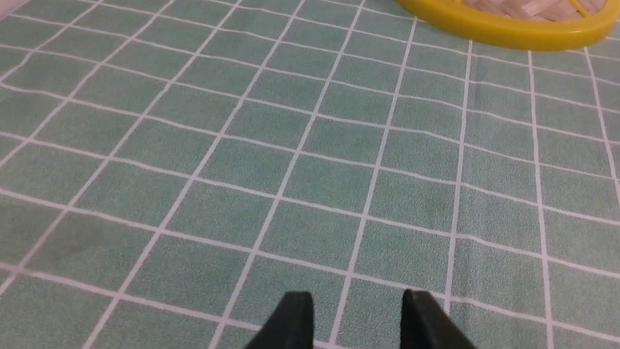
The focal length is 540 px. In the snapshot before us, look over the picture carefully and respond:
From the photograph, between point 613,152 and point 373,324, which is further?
point 613,152

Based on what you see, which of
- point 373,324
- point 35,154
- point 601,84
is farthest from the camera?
point 601,84

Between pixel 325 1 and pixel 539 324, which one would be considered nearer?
pixel 539 324

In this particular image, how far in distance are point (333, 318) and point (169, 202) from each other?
0.109 meters

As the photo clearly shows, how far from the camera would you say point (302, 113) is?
0.359m

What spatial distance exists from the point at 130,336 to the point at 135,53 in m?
0.226

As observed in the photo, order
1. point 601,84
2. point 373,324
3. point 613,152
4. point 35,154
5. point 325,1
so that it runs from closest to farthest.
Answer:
1. point 373,324
2. point 35,154
3. point 613,152
4. point 601,84
5. point 325,1

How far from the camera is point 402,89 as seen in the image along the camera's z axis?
15.44 inches

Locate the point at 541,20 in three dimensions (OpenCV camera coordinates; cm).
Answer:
(19.6, -13.1, 45.6)

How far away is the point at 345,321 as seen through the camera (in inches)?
9.65

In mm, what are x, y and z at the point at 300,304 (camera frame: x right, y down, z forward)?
(-2, 26, 107)

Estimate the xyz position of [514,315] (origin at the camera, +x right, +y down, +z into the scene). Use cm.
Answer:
(9.9, 6.8, 25.6)

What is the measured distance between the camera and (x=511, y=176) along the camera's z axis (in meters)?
0.332

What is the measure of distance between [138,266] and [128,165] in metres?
0.072

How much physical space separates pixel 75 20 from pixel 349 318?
31.4cm

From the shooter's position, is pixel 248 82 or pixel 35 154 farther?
pixel 248 82

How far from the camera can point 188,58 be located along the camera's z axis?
39.3 centimetres

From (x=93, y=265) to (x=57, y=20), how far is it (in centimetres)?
23.7

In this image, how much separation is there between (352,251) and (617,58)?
338 mm

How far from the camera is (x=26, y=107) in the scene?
33.8cm

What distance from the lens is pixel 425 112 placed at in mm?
373

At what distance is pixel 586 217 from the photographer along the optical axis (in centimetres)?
31.1

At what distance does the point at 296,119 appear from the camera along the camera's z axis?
0.353m
